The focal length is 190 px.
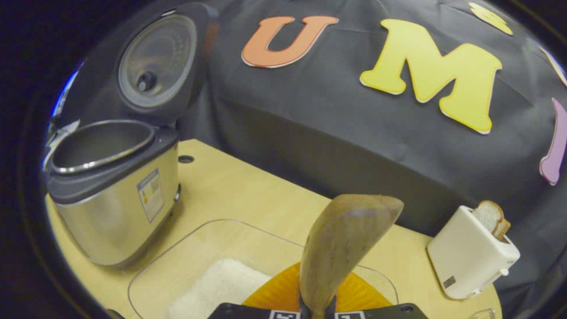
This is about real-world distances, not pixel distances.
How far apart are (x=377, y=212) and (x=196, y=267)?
0.257 metres

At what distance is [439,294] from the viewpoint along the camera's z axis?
16.9cm

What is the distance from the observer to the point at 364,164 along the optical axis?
1.485 ft

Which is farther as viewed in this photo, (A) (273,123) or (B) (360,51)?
(A) (273,123)

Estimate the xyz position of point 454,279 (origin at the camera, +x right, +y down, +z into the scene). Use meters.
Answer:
(0.309, 0.233, 0.169)

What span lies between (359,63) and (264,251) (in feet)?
1.763

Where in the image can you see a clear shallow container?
(177, 245)

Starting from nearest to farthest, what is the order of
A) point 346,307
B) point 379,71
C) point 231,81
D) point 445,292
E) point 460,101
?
point 346,307
point 445,292
point 460,101
point 379,71
point 231,81

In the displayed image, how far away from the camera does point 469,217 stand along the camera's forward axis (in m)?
0.224

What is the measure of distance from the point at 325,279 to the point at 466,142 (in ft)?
1.547

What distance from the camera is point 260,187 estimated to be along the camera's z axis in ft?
1.585

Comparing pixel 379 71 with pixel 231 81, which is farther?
pixel 231 81

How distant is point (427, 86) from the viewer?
0.332 metres

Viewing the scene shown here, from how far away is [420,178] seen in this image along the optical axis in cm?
37.4

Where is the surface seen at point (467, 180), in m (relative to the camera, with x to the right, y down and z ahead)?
(0.434, 0.028, 0.296)

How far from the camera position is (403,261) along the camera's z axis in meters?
0.271

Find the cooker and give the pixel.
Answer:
(114, 199)

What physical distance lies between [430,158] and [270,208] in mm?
395

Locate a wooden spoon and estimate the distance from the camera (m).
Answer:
(346, 245), 0.067 m

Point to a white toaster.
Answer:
(471,254)

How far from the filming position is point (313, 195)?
495mm
